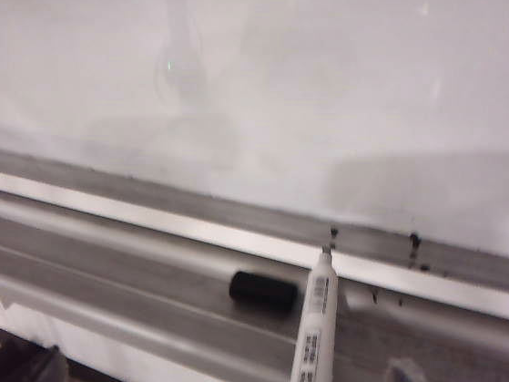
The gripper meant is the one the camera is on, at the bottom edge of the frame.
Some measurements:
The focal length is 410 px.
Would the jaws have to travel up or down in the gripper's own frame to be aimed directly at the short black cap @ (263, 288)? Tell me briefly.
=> Move down.
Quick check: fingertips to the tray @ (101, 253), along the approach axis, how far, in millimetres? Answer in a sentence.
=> The remaining forward travel before the fingers are even with the tray @ (101, 253) is 132 mm.
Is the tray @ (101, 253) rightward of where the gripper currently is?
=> No.
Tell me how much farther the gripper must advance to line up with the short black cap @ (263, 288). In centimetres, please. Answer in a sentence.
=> Ignoring sideways offset, the short black cap @ (263, 288) is ahead of the fingertips along the gripper's pointing direction by 8.7 cm.
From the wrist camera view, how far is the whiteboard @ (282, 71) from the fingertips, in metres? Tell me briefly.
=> Straight-line range from the fingertips to the whiteboard @ (282, 71): 0.114 m.
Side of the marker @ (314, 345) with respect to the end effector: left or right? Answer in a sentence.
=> Aligning the TCP with the marker @ (314, 345) requires a shift to the right.
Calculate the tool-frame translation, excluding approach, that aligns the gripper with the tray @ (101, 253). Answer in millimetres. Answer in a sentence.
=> It's 85 mm to the left and 42 mm down in the gripper's frame.
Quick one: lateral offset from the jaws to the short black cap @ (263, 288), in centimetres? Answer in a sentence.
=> The left/right displacement of the short black cap @ (263, 288) relative to the tool tip is 1.1 cm to the right.
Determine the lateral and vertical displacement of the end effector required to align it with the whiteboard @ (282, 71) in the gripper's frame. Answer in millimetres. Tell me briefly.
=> It's 19 mm to the right and 67 mm up.
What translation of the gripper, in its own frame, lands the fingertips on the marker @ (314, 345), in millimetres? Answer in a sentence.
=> Move 30 mm to the right, 27 mm down and 40 mm forward.
